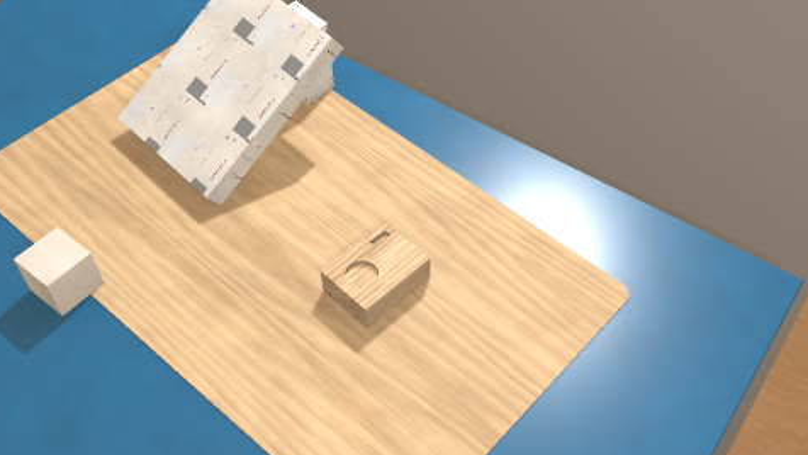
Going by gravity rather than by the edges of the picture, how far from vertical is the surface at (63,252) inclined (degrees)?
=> 90
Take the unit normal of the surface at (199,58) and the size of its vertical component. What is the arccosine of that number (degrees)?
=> 31
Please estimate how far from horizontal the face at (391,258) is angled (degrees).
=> 0
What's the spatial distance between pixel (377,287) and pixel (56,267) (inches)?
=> 13
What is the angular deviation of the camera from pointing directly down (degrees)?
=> 38
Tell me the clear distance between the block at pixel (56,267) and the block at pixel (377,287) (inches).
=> 9
